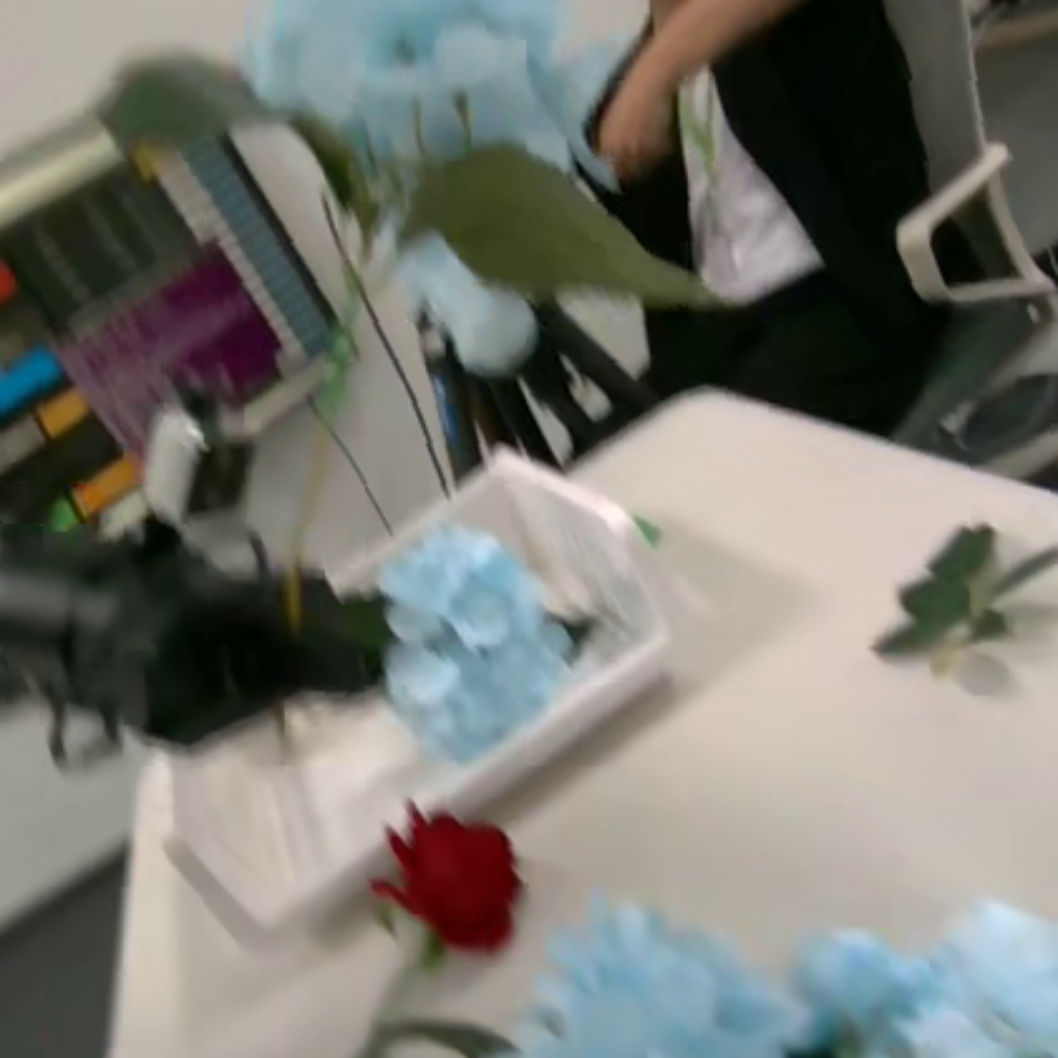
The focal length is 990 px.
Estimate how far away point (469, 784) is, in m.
0.643
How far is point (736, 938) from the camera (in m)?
0.485
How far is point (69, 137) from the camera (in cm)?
183.1
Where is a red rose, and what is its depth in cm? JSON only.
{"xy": [472, 887], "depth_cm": 55.9}
